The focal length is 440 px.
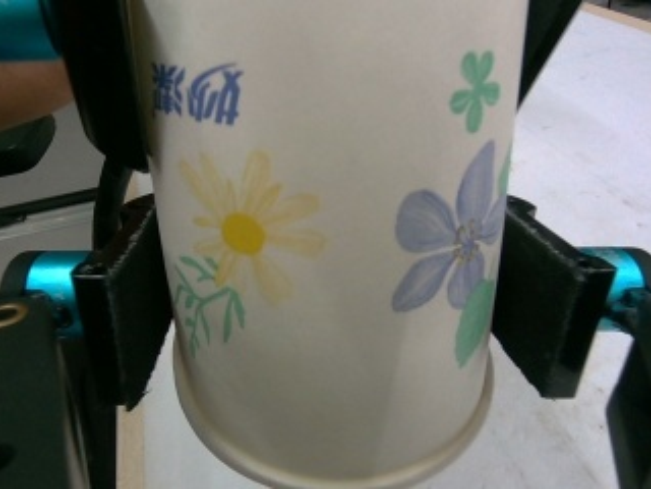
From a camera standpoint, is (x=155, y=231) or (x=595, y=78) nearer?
(x=155, y=231)

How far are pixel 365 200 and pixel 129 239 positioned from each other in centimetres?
4.9

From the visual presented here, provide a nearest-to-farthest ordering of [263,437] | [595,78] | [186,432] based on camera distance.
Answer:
[263,437], [186,432], [595,78]

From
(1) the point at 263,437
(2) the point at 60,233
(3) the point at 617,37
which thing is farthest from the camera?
(2) the point at 60,233

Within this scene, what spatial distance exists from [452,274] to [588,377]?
16.2 cm

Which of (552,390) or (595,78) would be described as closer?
(552,390)

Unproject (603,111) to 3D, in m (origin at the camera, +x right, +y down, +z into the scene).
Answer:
(0.213, -0.103, 0.360)

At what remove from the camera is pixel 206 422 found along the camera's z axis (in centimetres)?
9.0

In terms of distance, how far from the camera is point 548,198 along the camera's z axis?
0.945 ft

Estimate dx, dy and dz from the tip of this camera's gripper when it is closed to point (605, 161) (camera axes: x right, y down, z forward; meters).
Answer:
(0.188, -0.062, 0.199)

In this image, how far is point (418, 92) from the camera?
0.202 feet

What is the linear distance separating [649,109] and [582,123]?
0.054 metres

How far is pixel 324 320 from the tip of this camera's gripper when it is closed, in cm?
4.1

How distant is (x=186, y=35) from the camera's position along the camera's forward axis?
0.060 meters

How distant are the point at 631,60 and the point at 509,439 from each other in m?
0.395

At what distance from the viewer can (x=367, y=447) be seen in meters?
0.082

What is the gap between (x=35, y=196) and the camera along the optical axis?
1.425 metres

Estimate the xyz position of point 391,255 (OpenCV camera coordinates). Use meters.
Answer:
(0.010, 0.002, 0.070)

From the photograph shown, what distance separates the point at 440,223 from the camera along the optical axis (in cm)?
7.1

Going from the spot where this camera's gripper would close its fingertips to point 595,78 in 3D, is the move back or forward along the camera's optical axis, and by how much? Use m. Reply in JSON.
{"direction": "forward", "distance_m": 0.287}

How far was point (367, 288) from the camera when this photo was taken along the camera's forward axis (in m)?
0.071

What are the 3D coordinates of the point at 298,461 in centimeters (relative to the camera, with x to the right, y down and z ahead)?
(-0.5, 4.1, 8.3)

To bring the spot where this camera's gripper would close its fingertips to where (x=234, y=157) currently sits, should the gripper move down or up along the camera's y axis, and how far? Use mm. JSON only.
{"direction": "up", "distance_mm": 19}

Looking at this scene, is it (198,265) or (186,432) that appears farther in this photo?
(186,432)

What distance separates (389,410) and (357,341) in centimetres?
1.6

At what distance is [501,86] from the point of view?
0.224 feet
